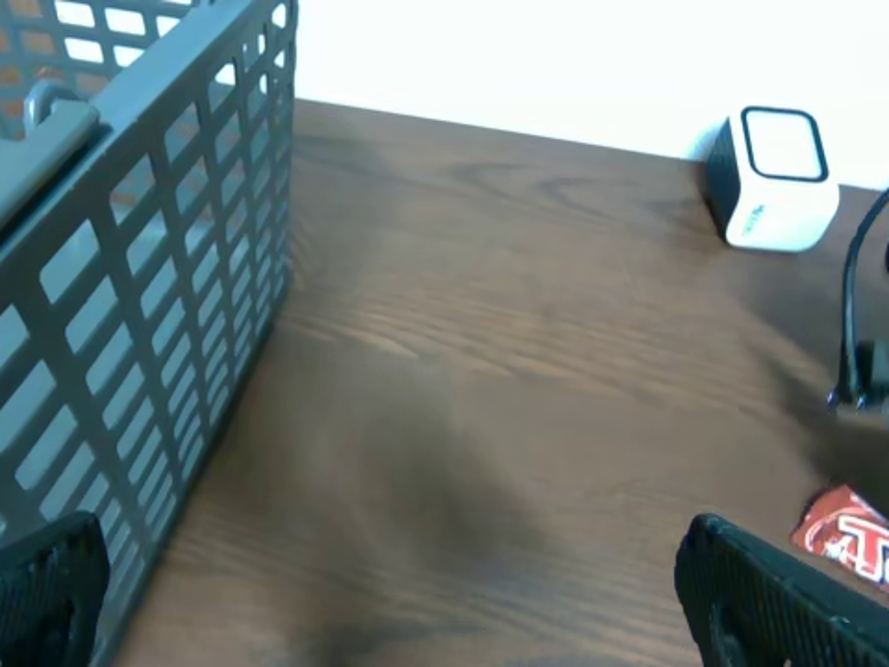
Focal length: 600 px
For the fingertips to be even with the grey basket located at (23, 345), the arm must advance 6.7 centimetres.
The alignment correction needed for the grey basket located at (23, 345) in the gripper frame is 9.4 centimetres left and 0.1 centimetres up.
